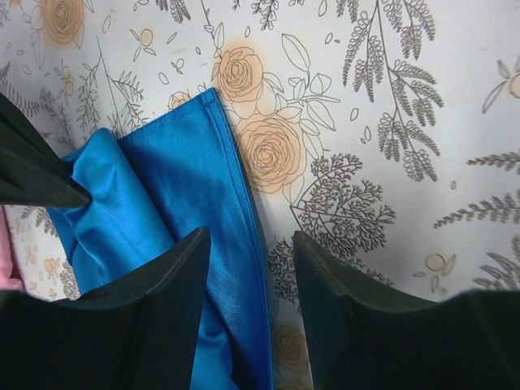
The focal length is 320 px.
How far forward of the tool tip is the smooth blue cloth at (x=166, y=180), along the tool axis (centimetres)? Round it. around 5 centimeters
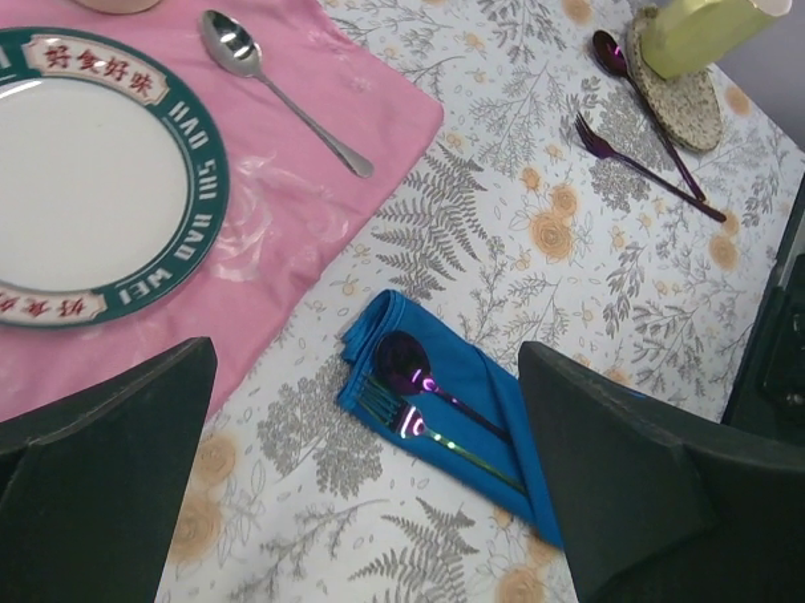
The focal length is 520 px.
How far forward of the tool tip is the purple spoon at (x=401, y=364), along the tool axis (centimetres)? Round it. around 11 centimeters
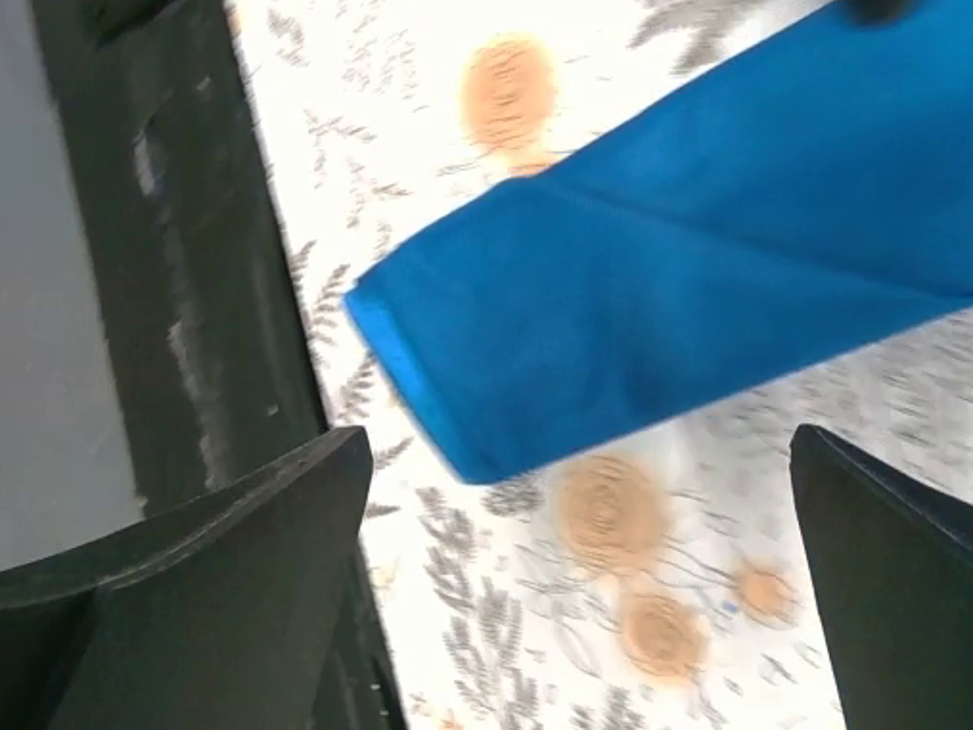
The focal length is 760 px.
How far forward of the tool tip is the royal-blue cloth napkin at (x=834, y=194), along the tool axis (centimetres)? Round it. around 7 centimeters
